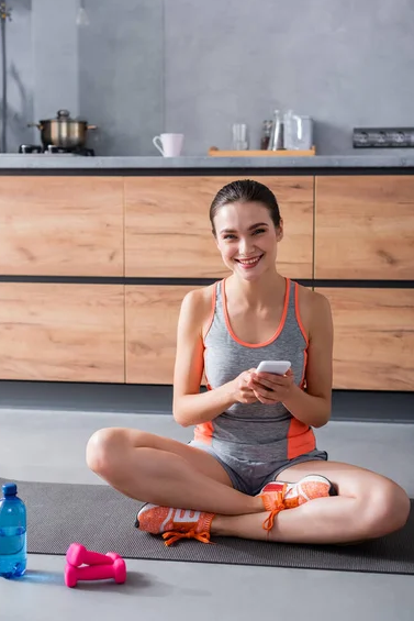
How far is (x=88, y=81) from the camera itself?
4.14m

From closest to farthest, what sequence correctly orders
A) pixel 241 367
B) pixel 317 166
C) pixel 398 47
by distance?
pixel 241 367 < pixel 317 166 < pixel 398 47

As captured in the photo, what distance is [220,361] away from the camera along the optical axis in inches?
80.6

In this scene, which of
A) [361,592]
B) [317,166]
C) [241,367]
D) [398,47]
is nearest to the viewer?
[361,592]

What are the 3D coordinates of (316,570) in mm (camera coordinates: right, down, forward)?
(217, 515, 1808)

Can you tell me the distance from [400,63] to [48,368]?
2.01m

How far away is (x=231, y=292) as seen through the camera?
2117mm

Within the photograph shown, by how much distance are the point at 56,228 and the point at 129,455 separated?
1592mm

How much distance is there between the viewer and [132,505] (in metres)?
2.22

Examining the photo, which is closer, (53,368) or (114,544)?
(114,544)

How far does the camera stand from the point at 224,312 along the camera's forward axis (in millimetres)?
2092

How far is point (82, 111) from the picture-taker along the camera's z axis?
4.16 meters

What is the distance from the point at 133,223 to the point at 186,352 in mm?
1288

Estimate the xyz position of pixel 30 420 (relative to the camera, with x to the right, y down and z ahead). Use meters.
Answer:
(-0.64, 0.40, 3.29)

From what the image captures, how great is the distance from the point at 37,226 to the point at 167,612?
200cm

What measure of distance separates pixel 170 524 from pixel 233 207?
700mm

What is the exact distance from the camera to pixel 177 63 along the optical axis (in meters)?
4.09

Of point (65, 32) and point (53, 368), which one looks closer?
point (53, 368)

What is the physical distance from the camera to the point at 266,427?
2.04 metres

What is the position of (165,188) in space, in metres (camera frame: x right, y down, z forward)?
(-0.15, -0.44, 3.27)

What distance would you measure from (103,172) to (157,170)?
0.20 metres

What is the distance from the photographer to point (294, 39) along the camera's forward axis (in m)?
4.01

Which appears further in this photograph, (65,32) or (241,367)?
(65,32)
